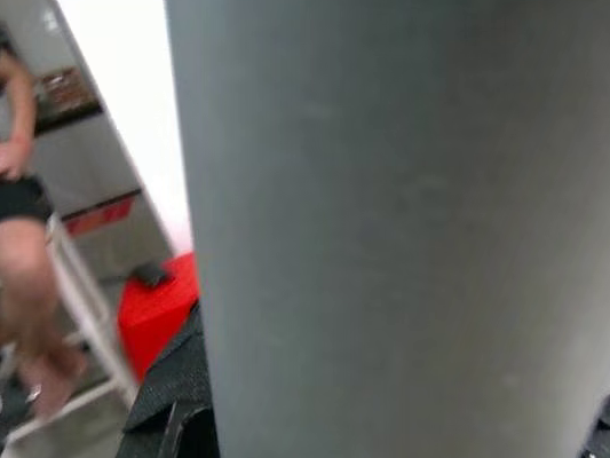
From where the picture was taken, the spot at pixel (456,403) is about 5.7 cm away.
Out of the spot at pixel (602,447) and the spot at pixel (390,15), the one further from the camera is the spot at pixel (602,447).
Straight-line distance, the spot at pixel (561,192) to the spot at pixel (569,134): 0.6 cm.
From the viewpoint of this photo, the spot at pixel (214,417) is 6.5 cm away.
Looking through the camera, the spot at pixel (561,192) is about 4.9 cm away.
